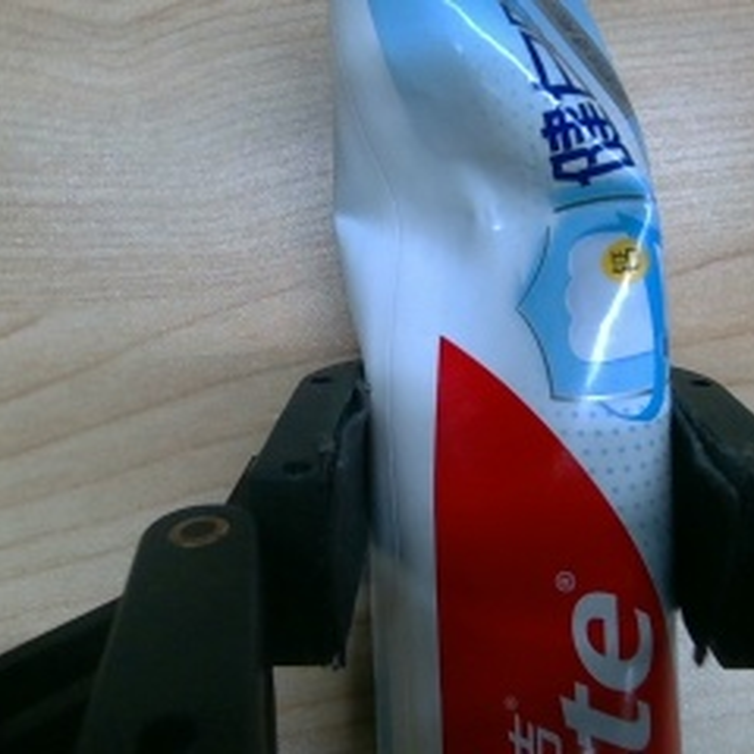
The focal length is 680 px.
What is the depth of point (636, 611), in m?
0.075
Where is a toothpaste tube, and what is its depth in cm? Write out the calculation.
Location: (497, 212)
Opposite edges: (370, 382), (668, 366)
Size in the image = sqrt((668 - 370)^2 + (382 - 366)^2) = 298 px
Physical size ≈ 3.5 cm
Depth = focal length * physical size / size in the image = 680 * 3.5 / 298 = 8.0 cm
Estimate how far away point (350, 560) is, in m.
0.078
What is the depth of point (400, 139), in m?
0.082
